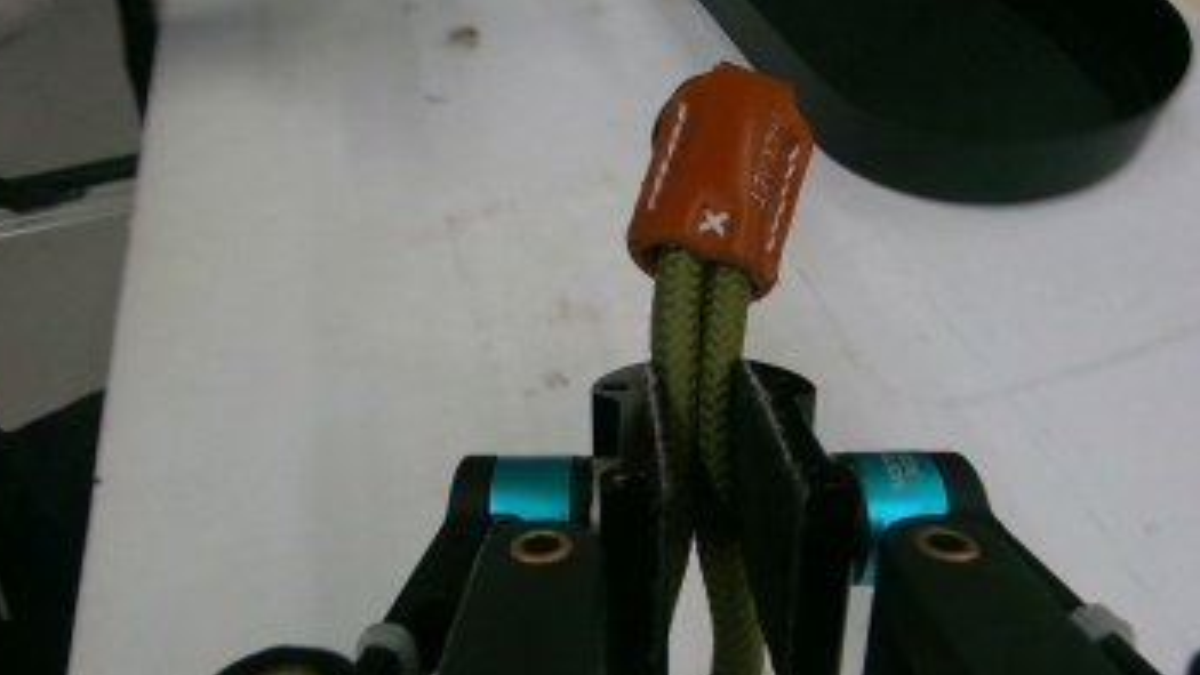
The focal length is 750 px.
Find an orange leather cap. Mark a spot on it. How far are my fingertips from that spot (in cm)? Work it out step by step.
Where the fingertips would meet: pixel (679, 457), depth ≈ 11.2 cm
Orange leather cap: pixel (721, 183), depth ≈ 9.6 cm
Ahead = object depth − fingertip depth = 9.6 − 11.2 = -1.6 cm
Right of the fingertips ≈ 0.4 cm
Down from the fingertips ≈ -3.7 cm
Distance = √(ahead² + right² + down²) = √((-1.6)² + 0.4² + (-3.7)²) = 4.1 cm
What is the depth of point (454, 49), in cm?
39.2
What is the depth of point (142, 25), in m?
0.500
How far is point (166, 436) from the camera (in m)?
0.264
